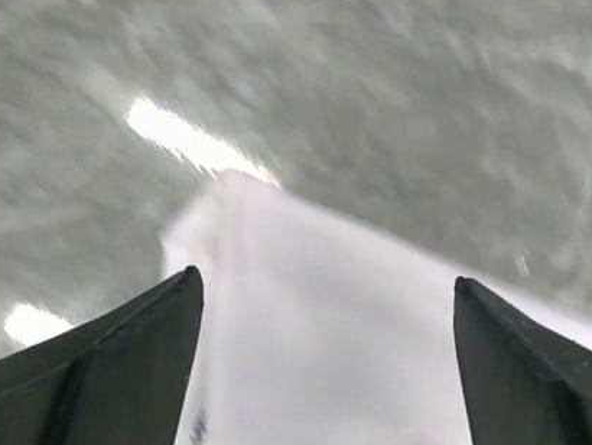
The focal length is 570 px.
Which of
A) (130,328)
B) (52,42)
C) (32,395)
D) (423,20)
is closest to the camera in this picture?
(32,395)

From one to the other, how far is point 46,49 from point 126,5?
44 mm

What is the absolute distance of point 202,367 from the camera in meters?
0.294

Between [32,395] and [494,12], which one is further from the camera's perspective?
[494,12]

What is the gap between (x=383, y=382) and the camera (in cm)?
30.6

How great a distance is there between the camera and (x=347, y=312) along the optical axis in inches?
11.92

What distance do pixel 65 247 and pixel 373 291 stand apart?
15.7 centimetres

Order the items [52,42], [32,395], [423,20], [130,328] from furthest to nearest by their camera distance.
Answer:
1. [423,20]
2. [52,42]
3. [130,328]
4. [32,395]

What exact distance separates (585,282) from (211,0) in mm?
261

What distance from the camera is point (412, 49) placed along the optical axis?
30.2 cm

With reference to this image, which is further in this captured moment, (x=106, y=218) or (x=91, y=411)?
(x=106, y=218)

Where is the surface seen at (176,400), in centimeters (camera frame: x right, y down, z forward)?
(-2.6, 4.0, 12.8)

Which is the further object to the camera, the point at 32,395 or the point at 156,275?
the point at 156,275

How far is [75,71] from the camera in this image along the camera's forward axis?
28.3cm

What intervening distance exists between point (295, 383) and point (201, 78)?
165 mm

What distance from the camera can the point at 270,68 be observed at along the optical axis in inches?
11.58

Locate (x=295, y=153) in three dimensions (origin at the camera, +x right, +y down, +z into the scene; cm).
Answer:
(0.0, -3.6, 29.7)

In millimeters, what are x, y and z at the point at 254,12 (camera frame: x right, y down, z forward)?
(-21, -108, 292)

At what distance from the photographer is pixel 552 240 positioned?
316mm

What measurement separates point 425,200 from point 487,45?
0.094m

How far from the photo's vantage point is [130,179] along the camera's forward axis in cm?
28.8

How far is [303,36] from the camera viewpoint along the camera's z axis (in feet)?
0.969

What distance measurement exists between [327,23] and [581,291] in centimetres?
21.1
